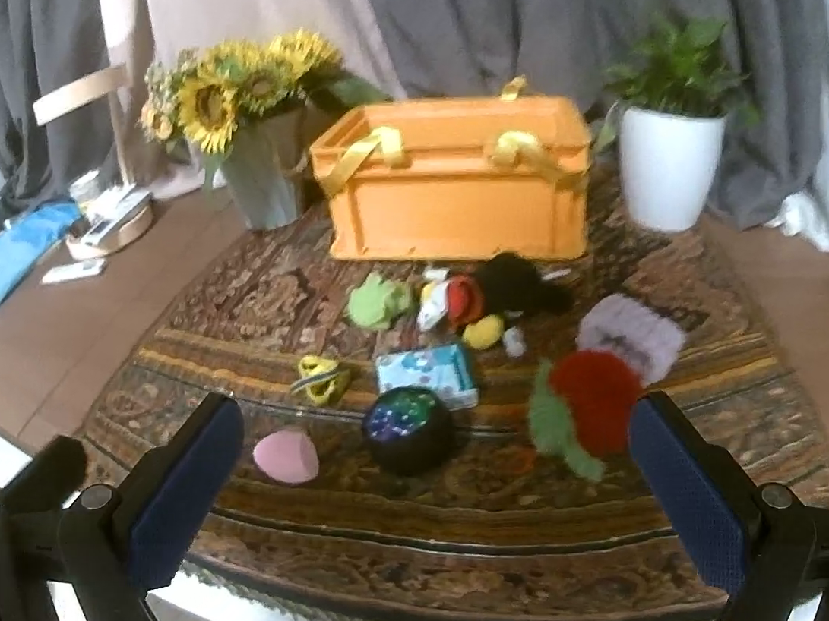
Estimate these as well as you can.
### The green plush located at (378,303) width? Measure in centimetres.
Around 5.9 cm.

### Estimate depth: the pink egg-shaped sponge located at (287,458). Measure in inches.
Around 11.5 in.

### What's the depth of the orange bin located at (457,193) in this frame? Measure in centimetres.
Around 48.8 cm.

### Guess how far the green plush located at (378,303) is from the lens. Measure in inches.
Around 17.0 in.

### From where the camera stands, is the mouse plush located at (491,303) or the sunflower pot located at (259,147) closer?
The mouse plush.

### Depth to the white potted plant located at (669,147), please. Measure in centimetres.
Around 48.9 cm.

